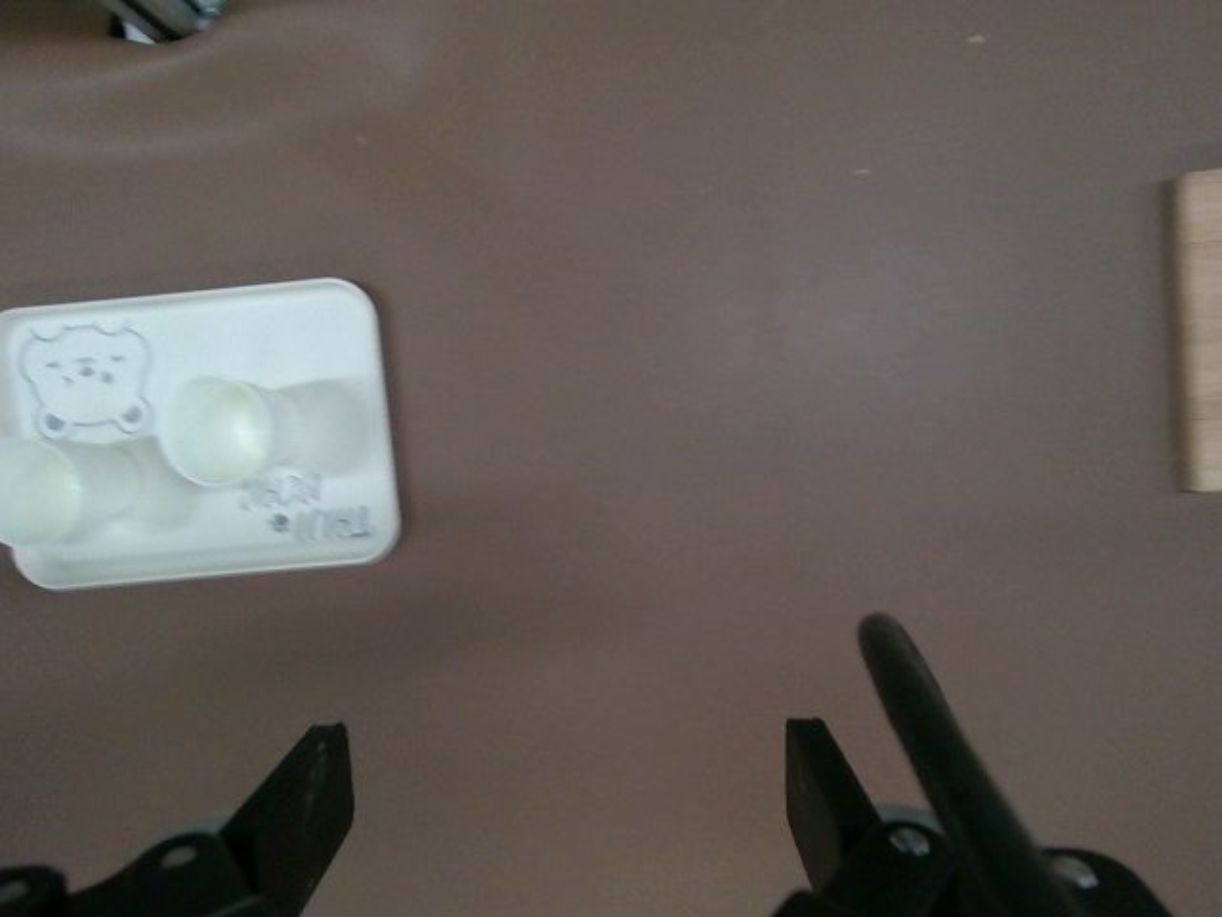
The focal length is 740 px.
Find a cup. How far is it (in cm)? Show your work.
Location: (62, 488)
Opposite edges: (70, 442), (70, 533)
Apparent span = 533 - 442 = 91 px
Physical span ≈ 6.4 cm
Depth = focal length × physical span / apparent span = 740 × 6.4 / 91 = 52.0 cm
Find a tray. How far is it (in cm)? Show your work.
Location: (90, 371)
Opposite edges: (182, 292), (210, 575)
Apparent span = √((210 - 182)² + (575 - 292)²) = 284 px
Physical span ≈ 22.6 cm
Depth = focal length × physical span / apparent span = 740 × 22.6 / 284 = 58.9 cm
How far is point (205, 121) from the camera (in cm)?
56.8
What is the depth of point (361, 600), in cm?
59.4
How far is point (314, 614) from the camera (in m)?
0.596
